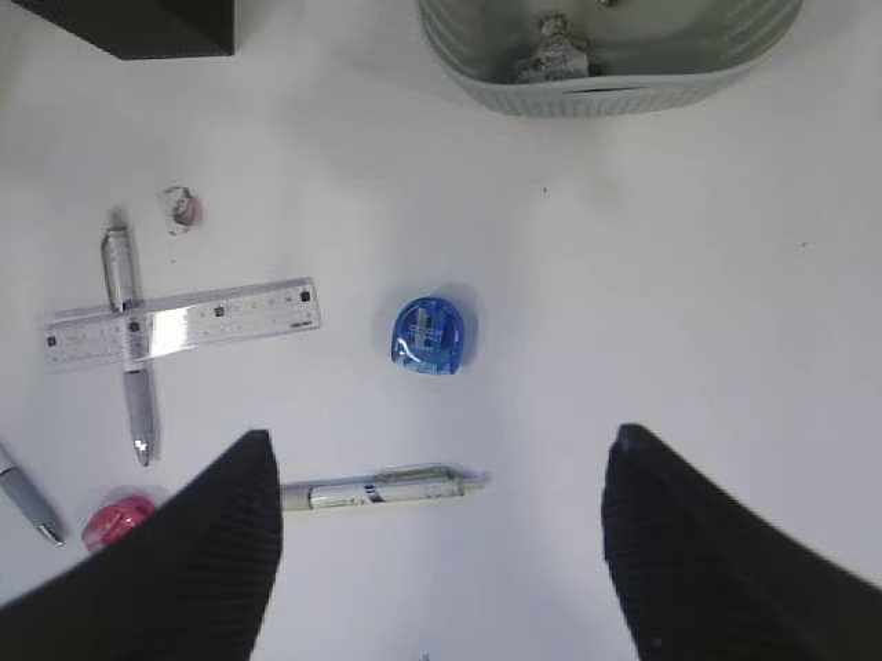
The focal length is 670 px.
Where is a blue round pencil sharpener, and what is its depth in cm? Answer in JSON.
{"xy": [429, 335], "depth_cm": 34.9}
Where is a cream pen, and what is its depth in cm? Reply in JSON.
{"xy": [383, 488], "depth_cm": 36.3}
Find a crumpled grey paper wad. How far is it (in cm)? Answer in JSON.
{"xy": [554, 51], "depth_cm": 33.9}
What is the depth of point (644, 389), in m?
0.348
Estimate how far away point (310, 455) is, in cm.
38.1
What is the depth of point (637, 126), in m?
0.347
